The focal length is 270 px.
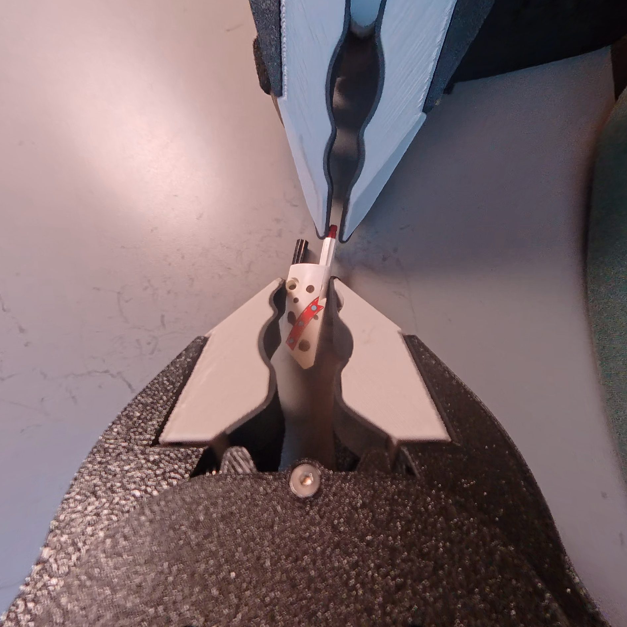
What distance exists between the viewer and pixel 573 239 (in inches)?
6.18

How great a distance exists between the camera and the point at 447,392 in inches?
2.97

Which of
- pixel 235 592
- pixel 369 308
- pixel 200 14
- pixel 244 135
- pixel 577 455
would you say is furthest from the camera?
pixel 200 14

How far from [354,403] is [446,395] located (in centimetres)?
2.6

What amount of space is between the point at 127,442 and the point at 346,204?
12.3cm

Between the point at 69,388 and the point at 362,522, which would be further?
the point at 69,388

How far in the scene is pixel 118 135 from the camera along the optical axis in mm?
180

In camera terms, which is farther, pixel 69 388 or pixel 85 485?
pixel 69 388

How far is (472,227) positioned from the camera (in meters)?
0.160

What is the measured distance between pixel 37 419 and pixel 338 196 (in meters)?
0.209

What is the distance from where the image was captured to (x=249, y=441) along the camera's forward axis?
6.8 centimetres

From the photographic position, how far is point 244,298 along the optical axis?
0.506 ft

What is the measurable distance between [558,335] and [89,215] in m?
0.285

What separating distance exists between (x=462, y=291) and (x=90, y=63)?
0.303 m

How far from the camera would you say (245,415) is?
0.068m

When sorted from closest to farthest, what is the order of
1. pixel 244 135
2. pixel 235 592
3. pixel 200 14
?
pixel 235 592, pixel 244 135, pixel 200 14

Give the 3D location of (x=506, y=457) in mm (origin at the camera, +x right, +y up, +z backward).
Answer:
(43, -32, -60)

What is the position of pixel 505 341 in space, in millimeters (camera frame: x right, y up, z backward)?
(104, -15, -145)

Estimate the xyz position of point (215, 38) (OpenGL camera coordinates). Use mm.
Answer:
(-72, 204, -197)

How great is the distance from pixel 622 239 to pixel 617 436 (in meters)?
0.099

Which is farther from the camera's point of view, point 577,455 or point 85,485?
point 577,455

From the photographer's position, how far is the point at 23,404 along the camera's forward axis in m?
0.143

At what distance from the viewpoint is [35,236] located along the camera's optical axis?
165mm
